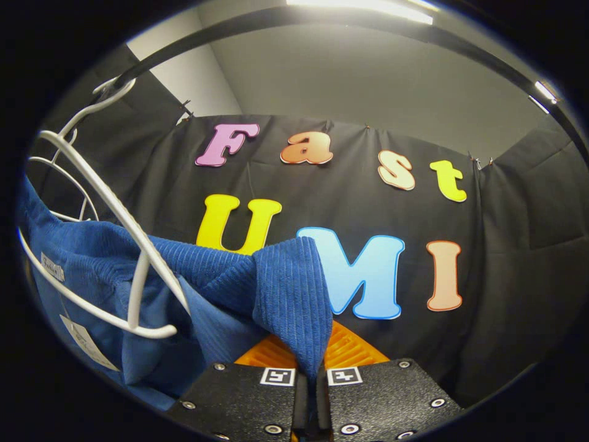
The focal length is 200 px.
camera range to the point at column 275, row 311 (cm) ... 10.8
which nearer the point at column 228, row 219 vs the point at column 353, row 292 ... point at column 353, row 292
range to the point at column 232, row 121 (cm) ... 90.5
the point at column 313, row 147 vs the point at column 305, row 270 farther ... point at column 313, row 147
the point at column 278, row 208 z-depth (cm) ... 66.6
